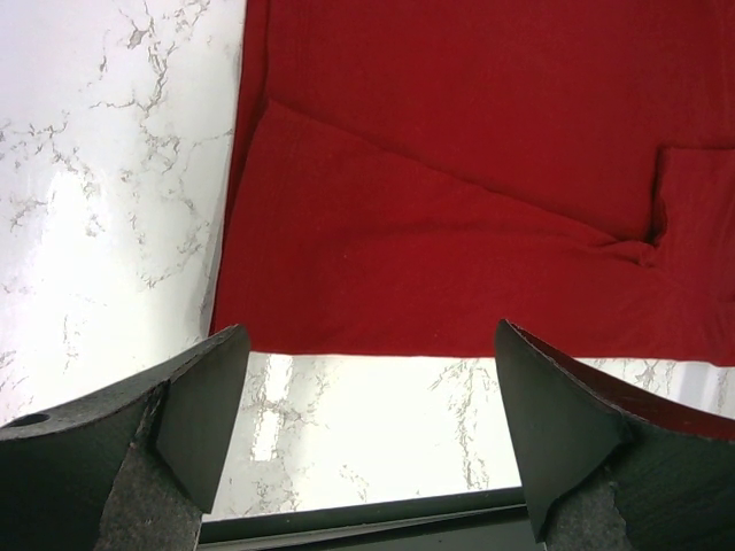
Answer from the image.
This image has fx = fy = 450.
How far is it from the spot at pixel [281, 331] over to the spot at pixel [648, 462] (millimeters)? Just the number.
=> 239
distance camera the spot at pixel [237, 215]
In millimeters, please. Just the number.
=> 259
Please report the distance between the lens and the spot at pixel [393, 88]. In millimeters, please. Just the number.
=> 293
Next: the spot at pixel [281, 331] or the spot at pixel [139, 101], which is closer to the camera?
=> spot at pixel [139, 101]
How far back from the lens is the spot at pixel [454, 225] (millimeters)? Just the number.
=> 330
